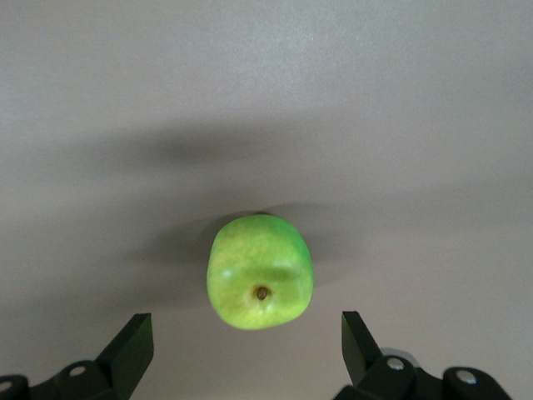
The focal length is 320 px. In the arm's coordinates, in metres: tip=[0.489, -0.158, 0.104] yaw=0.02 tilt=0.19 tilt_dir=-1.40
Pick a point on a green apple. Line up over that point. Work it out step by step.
Green apple: at (260, 268)
Spot straight below the gripper: (249, 266)
Gap right in the picture ≈ 0.008 m
Gap up in the picture ≈ -0.002 m
Picture right, in the arm's axes = (cos(yaw), sin(yaw)) = (cos(0.02), sin(0.02)) = (1.000, 0.020)
Picture up, in the arm's axes = (-sin(yaw), cos(yaw)) = (-0.020, 1.000)
Move = gap right × picture right + gap up × picture up = 0.008 × (1.000, 0.020) + (-0.002) × (-0.020, 1.000) = (0.008, -0.002) m
Goal = tip + move = (0.489, -0.158) + (0.008, -0.002) = (0.497, -0.160) m
Length of the move = √(0.008² + (-0.002)²) = 0.008 m
Lined up before moving (within 0.02 m)? 0.008 < 0.02, so yes
